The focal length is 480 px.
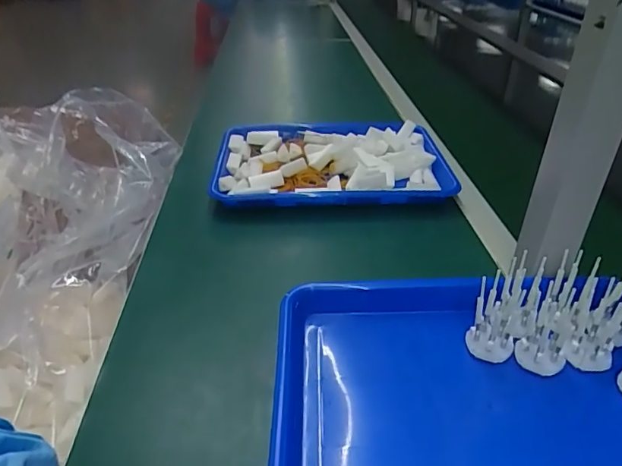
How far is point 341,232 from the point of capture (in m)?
0.60

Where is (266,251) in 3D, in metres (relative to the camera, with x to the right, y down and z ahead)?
(-0.052, 0.022, 0.556)

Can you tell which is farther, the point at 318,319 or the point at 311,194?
the point at 311,194

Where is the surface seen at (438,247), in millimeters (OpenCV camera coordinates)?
(161, 19, 594)

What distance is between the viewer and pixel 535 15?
247.4 cm

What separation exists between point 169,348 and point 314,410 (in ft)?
0.52

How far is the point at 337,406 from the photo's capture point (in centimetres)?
35.9

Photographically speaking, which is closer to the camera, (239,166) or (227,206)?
(227,206)

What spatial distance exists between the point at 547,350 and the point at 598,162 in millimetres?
162

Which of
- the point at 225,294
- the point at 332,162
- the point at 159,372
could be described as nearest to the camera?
the point at 159,372

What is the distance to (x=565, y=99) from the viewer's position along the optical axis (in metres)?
0.39

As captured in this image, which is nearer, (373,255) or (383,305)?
(383,305)

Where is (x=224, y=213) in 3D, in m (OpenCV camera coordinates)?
(-0.114, -0.025, 0.630)

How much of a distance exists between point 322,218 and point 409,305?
0.670 feet

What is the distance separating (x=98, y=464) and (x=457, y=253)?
43.6cm

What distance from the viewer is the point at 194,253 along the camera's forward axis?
56.5cm

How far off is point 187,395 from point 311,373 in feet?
0.35

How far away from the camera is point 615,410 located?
36.3cm

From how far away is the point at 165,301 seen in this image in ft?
1.61

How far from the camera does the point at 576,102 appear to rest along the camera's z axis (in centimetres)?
38.0

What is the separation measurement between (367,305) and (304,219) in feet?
0.65

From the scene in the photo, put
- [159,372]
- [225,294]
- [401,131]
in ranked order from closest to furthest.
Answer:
[159,372] < [225,294] < [401,131]

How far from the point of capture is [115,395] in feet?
1.34
